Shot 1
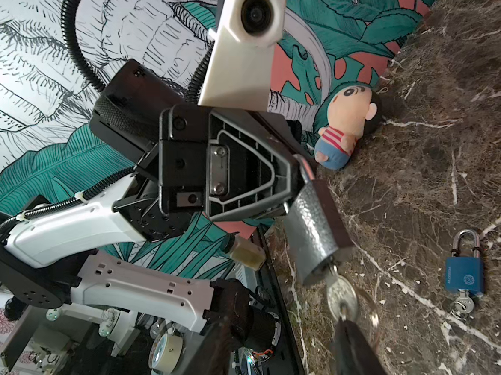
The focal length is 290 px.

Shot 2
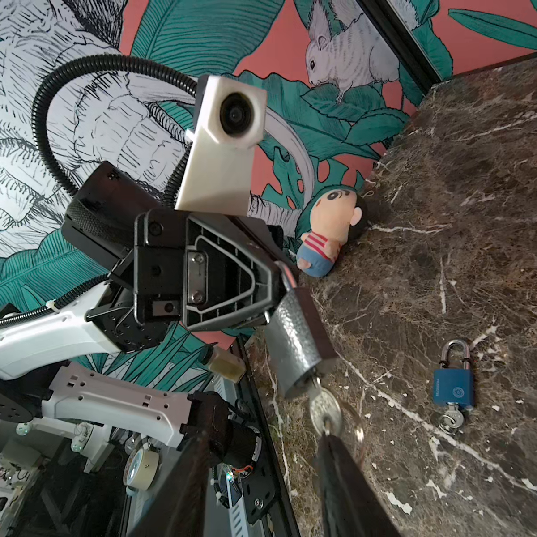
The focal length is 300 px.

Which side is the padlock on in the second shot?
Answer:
Right.
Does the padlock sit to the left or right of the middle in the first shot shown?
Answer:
Right.
